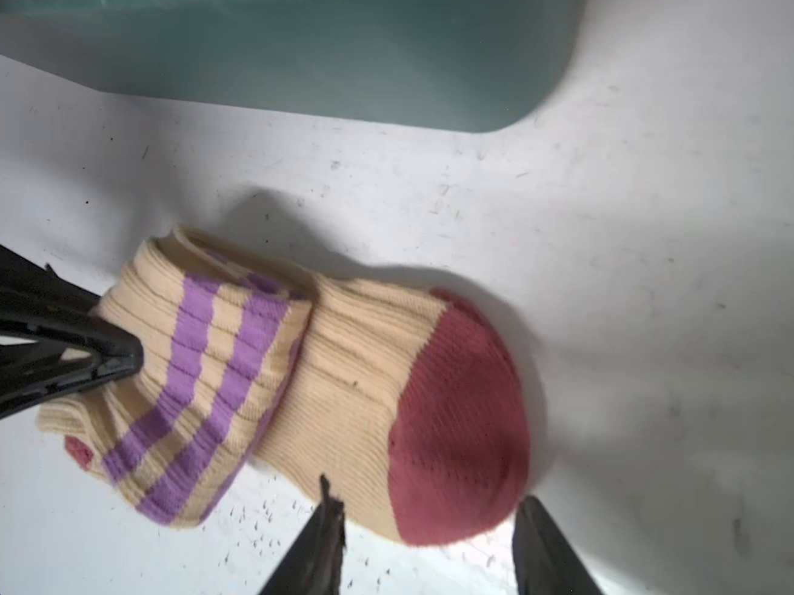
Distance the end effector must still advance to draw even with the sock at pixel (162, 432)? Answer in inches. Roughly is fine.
2 inches
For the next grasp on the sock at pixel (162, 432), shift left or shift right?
left
